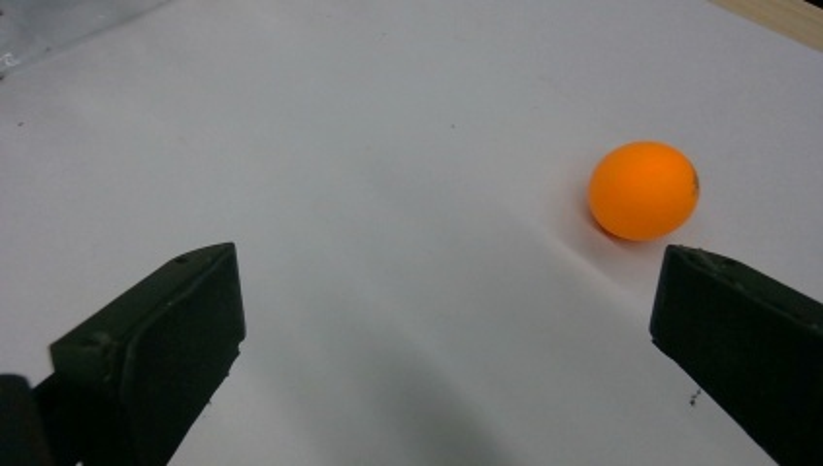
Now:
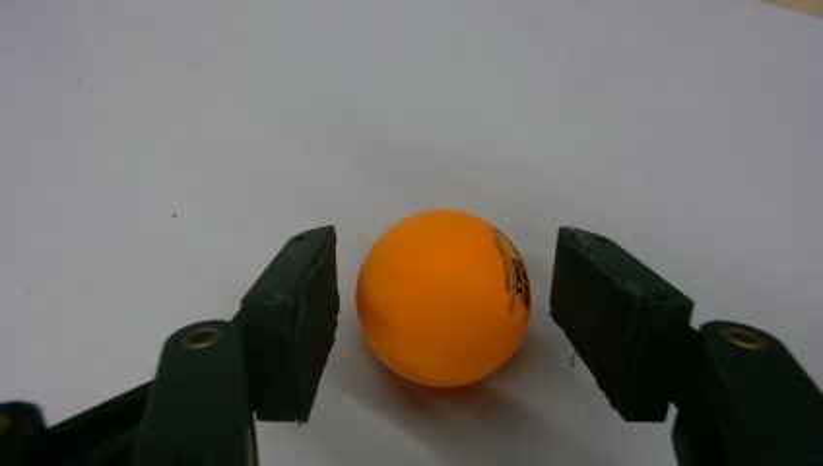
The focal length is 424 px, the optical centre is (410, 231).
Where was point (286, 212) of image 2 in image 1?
[522, 138]
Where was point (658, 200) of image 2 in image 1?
[766, 183]
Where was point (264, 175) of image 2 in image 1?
[507, 114]
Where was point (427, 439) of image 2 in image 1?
[608, 275]
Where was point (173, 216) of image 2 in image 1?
[450, 126]
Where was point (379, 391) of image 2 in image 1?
[580, 245]
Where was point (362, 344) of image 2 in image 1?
[570, 219]
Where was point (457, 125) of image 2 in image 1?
[634, 111]
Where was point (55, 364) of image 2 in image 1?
[387, 189]
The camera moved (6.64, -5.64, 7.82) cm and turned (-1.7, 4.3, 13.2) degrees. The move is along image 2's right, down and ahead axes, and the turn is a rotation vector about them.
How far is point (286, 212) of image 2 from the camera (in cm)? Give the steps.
In image 1: (522, 138)
Lens distortion: small
Corrected for the turn = (522, 138) rotated by (1.7, -4.3, -13.2) degrees = (464, 107)
Disparity in x = 464 − 286 = 178 px
Pixels from centre = 464 − 410 = 54 px
Depth = (focal length × move right − pixels from centre × move ahead) ÷ disparity = (424 × 6.64 − 54 × 7.82) ÷ 178 = (2815.36 − 422.28) ÷ 178 = 2393.08 ÷ 178 = 13.4 cm
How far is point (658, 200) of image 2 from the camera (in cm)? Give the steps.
In image 1: (766, 183)
Lens distortion: small
Corrected for the turn = (766, 183) rotated by (1.7, -4.3, -13.2) degrees = (697, 101)
Disparity in y = 101 − 200 = -99 px
Pixels from centre = 101 − 231 = -130 px
Depth = (focal length × move down − pixels from centre × move ahead) ÷ disparity = (424 × (-5.64) − (-130) × 7.82) ÷ (-99) = (-2391.36 − (-1016.6)) ÷ (-99) = -1374.76 ÷ (-99) = 13.9 cm
